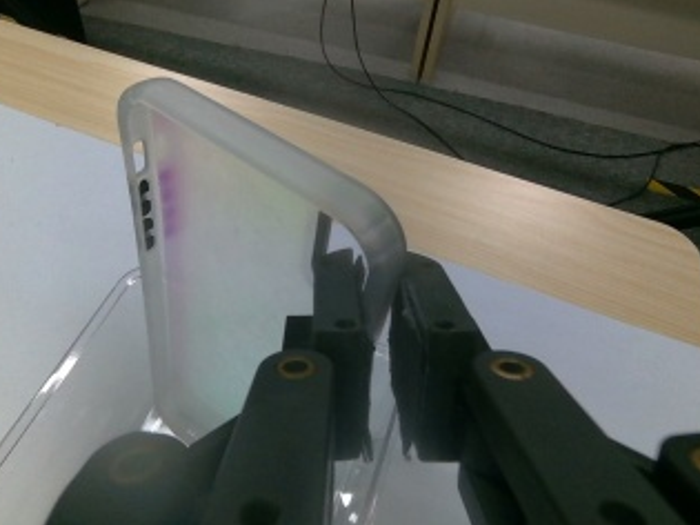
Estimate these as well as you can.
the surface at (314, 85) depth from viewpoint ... 1487 mm
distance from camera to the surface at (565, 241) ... 304 mm
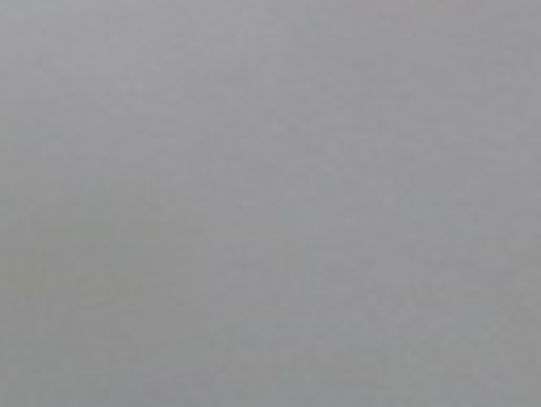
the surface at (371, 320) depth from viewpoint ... 231 mm
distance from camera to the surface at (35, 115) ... 291 mm
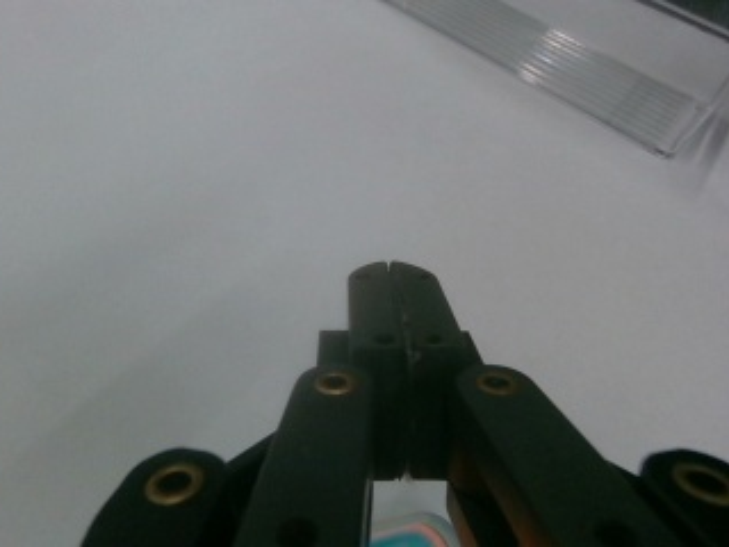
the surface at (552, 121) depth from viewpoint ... 315 mm
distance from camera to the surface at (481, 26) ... 374 mm
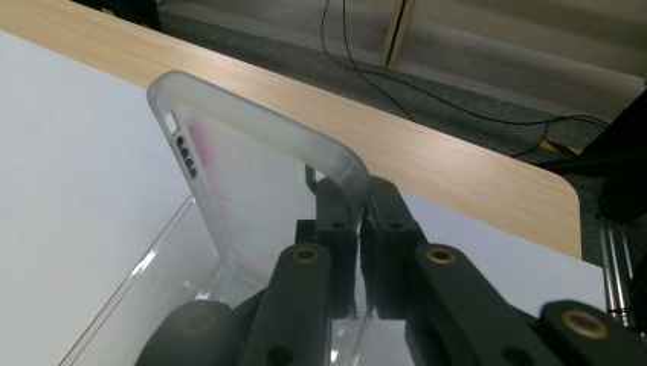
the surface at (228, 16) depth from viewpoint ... 1619 mm
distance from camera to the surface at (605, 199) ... 1127 mm
